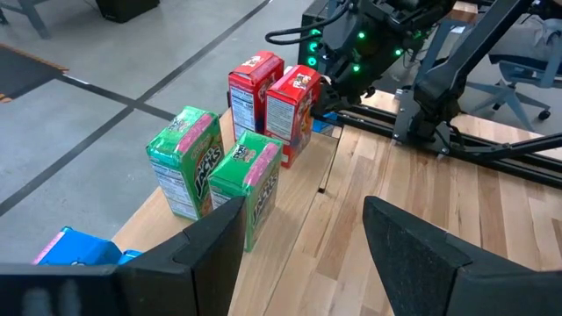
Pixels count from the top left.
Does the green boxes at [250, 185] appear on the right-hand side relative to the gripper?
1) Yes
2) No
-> 2)
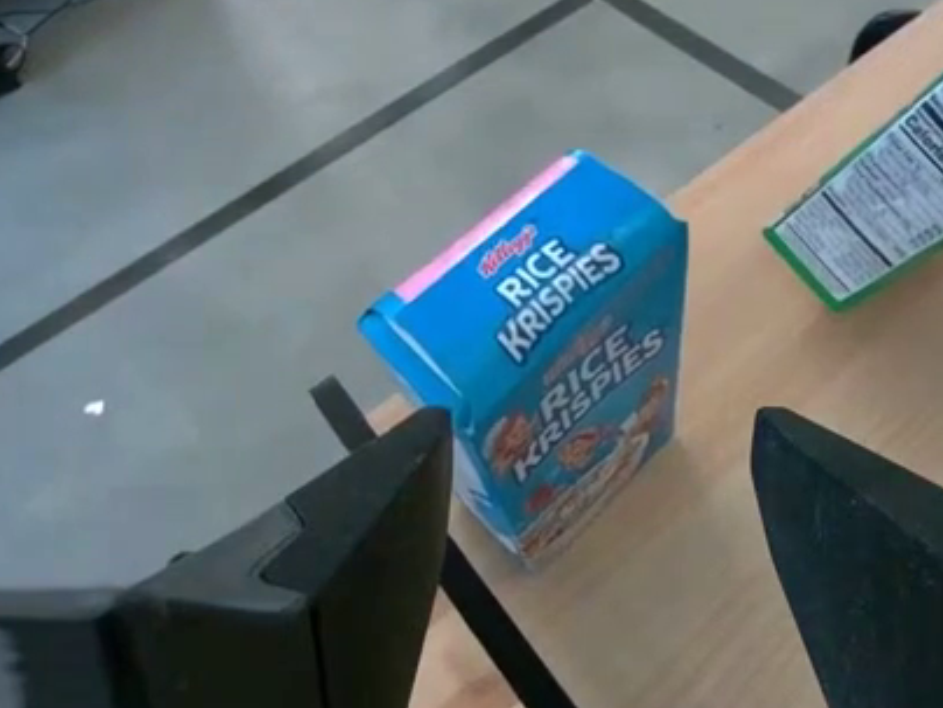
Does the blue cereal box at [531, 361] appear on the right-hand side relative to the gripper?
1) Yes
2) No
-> 2)
